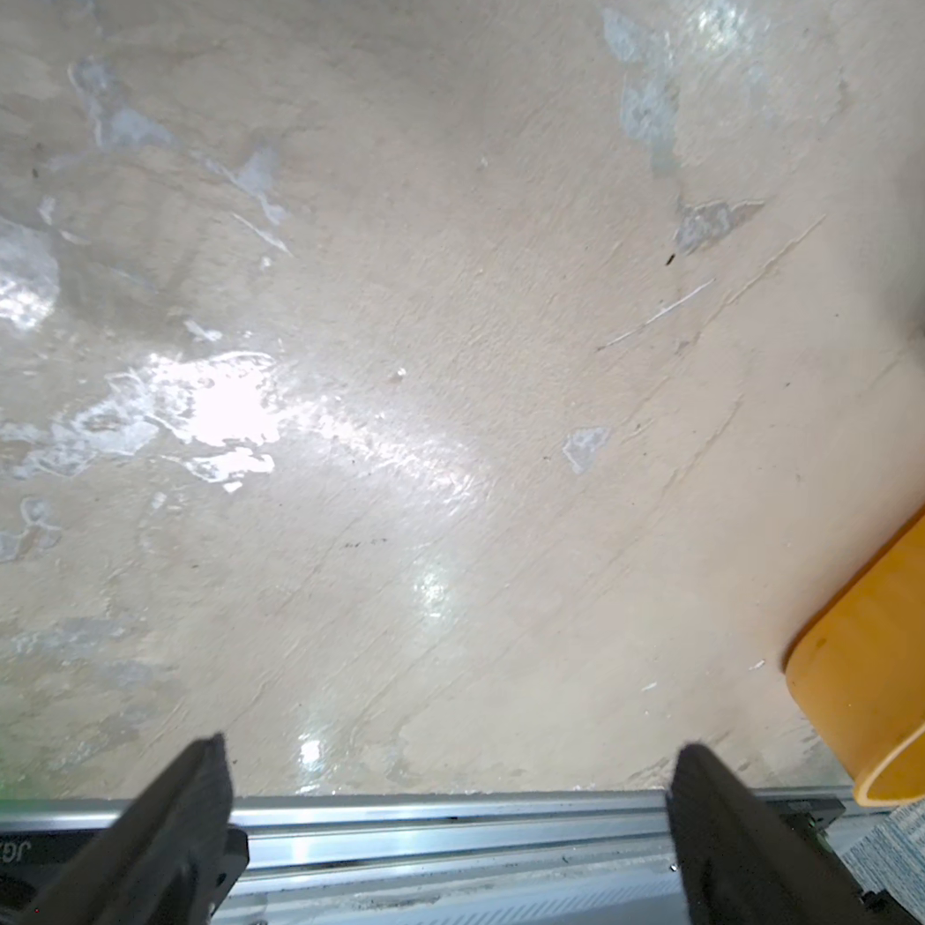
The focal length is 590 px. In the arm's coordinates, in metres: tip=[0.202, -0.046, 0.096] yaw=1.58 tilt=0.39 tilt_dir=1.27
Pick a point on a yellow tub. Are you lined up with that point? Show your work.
Yellow tub: pixel (921, 668)
Spot straight below the gripper: (347, 468)
Gap right in the picture ≈ 0.257 m
Gap up in the picture ≈ -0.155 m
Picture right, in the arm's axes = (cos(yaw), sin(yaw)) = (cos(1.58), sin(1.58)) = (-0.009, 1.000)
Picture up, in the arm's axes = (-sin(yaw), cos(yaw)) = (-1.000, -0.009)
Move = gap right * picture right + gap up * picture up = 0.257 * (-0.009, 1.000) + (-0.155) * (-1.000, -0.009) = (0.153, 0.258) m
Target = tip + move = (0.202, -0.046) + (0.153, 0.258) = (0.355, 0.212) m
Distance to move = sqrt(0.153^2 + 0.258^2) = 0.300 m
Lined up (within 0.02 m)? 0.300 >= 0.02, so no
